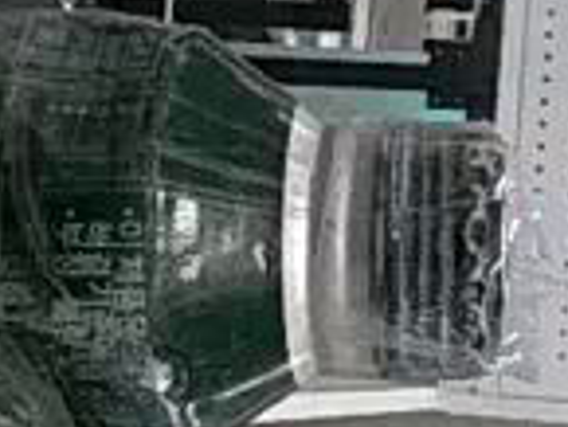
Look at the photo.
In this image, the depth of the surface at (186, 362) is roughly 10.6 centimetres.
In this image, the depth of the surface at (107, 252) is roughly 10.2 centimetres.
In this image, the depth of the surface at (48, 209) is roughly 10.5 centimetres.
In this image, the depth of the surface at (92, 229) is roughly 10.3 centimetres.
